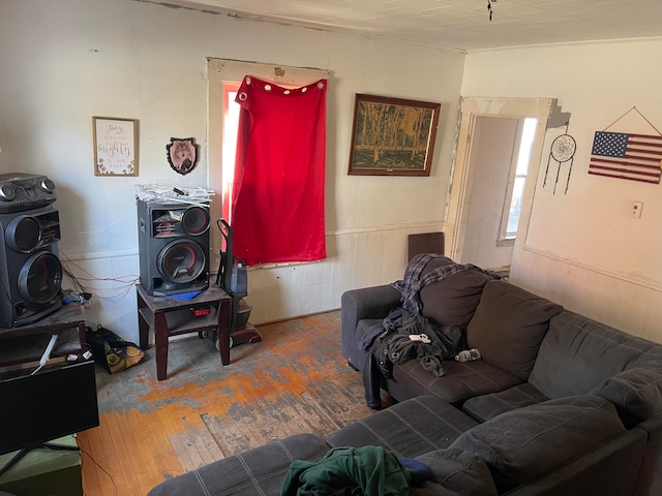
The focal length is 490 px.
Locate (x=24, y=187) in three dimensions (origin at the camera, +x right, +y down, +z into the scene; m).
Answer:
(-1.66, -0.33, 2.67)

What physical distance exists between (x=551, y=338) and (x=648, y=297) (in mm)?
1239

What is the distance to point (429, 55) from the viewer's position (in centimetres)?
443

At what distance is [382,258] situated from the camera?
15.6 feet

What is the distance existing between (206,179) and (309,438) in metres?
2.16

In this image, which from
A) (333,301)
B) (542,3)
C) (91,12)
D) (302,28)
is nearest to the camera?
(542,3)

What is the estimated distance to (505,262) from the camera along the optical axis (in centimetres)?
580

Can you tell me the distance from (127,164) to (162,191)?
29 centimetres

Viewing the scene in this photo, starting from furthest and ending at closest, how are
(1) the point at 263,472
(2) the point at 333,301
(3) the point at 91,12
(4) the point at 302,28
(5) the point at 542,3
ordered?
(2) the point at 333,301
(4) the point at 302,28
(3) the point at 91,12
(5) the point at 542,3
(1) the point at 263,472

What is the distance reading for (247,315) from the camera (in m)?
3.76

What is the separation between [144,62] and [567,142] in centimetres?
315

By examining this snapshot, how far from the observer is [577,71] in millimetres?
3738

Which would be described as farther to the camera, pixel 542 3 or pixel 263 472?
pixel 542 3

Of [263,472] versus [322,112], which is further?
[322,112]

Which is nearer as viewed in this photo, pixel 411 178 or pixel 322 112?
pixel 322 112

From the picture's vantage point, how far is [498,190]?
5.36 m

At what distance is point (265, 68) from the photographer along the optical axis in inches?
143

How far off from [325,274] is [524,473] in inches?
119

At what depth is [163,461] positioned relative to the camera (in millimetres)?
2555

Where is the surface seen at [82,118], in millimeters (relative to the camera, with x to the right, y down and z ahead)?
(-1571, -820, 3113)

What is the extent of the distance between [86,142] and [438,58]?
3.05 metres

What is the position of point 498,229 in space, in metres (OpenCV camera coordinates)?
(1.88, -0.20, 5.56)

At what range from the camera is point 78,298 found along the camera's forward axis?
3047 mm
